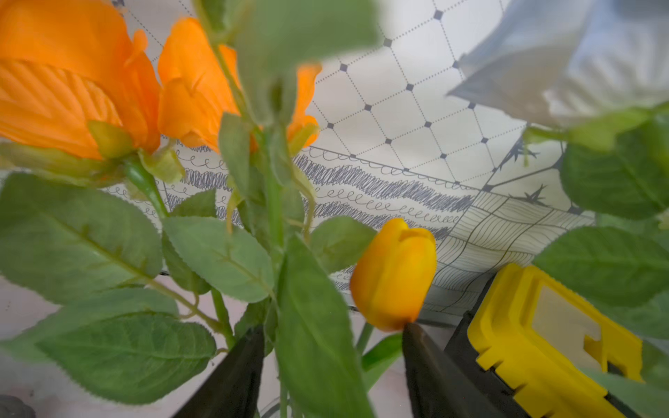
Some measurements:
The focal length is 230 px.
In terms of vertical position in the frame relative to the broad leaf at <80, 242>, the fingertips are further down.
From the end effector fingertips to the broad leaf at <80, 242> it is 10 cm.
